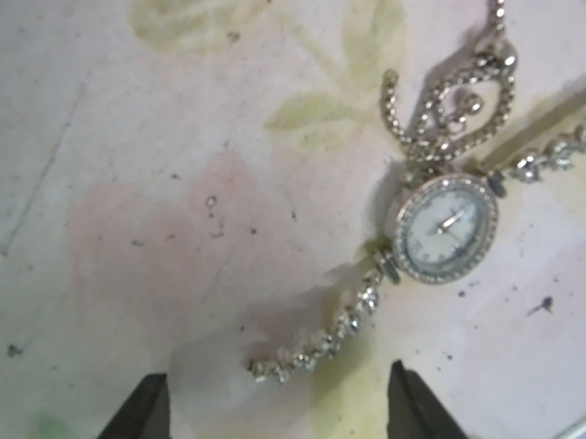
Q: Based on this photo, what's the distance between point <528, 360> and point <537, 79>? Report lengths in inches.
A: 2.9
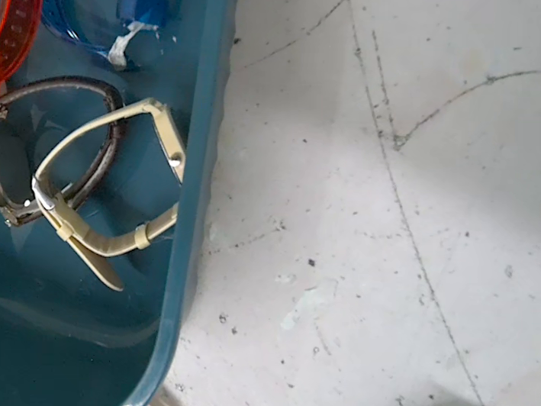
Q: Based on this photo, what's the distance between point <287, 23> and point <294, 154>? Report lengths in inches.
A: 1.9
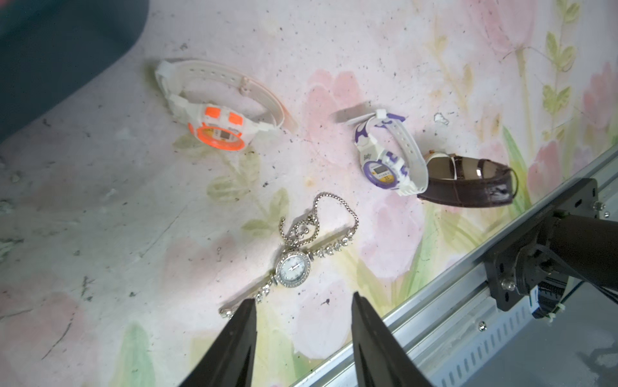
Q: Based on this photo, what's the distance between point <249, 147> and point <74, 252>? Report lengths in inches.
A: 4.3
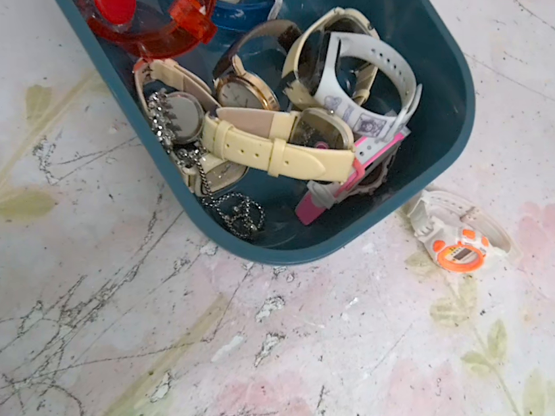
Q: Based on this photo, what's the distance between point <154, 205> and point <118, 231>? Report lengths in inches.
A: 0.9
